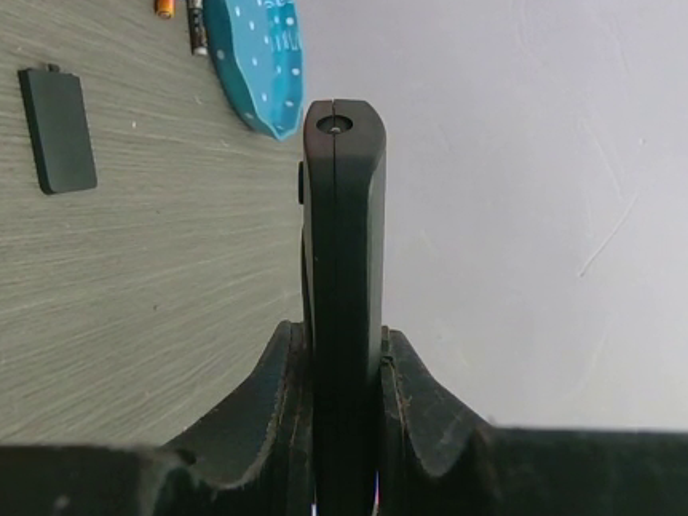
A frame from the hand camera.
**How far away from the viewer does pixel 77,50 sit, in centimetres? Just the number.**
32

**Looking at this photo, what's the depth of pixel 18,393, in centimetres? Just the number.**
26

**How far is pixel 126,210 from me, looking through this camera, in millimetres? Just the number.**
357

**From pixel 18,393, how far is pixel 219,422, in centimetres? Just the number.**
22

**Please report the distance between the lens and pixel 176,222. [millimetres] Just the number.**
413

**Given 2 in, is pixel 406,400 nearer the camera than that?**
No.

